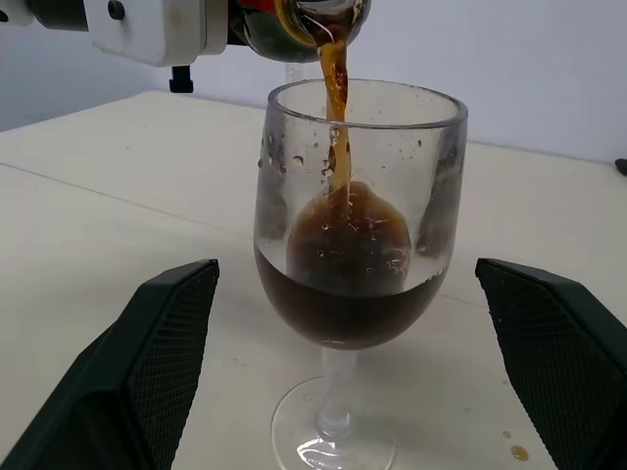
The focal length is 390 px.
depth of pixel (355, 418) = 21.9 cm
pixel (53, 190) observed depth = 43.7 cm
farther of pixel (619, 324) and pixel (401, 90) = Pixel (401, 90)
